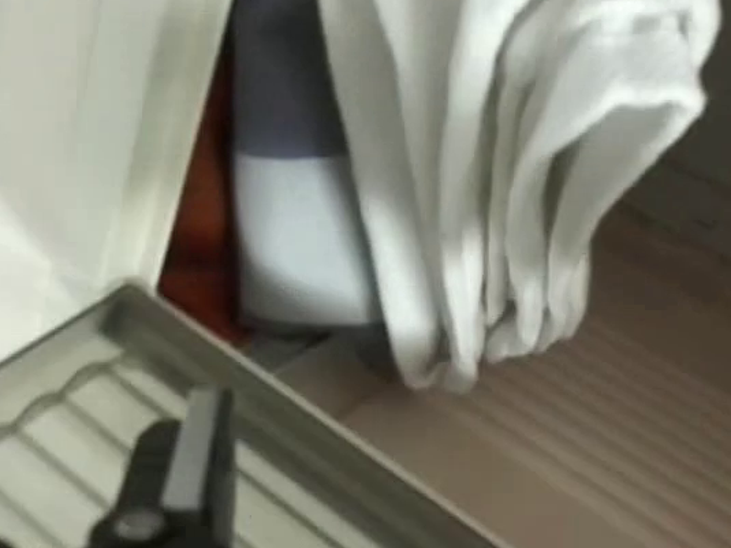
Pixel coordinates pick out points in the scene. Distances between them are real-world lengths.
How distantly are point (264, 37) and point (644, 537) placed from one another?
169 millimetres

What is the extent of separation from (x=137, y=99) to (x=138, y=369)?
0.06 metres

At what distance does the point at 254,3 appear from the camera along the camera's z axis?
21.2 centimetres

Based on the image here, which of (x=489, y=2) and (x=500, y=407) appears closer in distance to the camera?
(x=489, y=2)

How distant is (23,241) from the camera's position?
21.6cm

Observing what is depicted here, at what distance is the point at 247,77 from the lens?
220 mm

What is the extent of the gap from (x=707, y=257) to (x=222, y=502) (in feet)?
1.11

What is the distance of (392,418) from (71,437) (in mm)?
117

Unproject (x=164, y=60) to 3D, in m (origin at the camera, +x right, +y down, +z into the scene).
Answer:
(-0.037, -0.039, 0.182)

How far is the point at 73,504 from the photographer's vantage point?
177 millimetres

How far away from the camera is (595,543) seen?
269 millimetres

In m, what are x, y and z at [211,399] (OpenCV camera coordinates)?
(-0.023, 0.019, 0.147)

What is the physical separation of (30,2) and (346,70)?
0.208 feet

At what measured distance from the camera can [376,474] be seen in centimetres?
19.1

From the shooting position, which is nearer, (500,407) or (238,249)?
(238,249)

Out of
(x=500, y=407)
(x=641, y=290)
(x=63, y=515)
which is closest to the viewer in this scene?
(x=63, y=515)

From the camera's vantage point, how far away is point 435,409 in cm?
29.4

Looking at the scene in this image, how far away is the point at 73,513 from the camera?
17.6 cm

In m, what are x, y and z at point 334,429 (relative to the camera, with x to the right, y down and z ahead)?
(-0.006, 0.031, 0.196)

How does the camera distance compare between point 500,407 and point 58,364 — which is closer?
point 58,364

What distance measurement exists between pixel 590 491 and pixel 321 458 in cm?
11.9

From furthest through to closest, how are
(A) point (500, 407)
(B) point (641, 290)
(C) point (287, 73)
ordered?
(B) point (641, 290), (A) point (500, 407), (C) point (287, 73)

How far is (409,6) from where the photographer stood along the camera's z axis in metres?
0.19
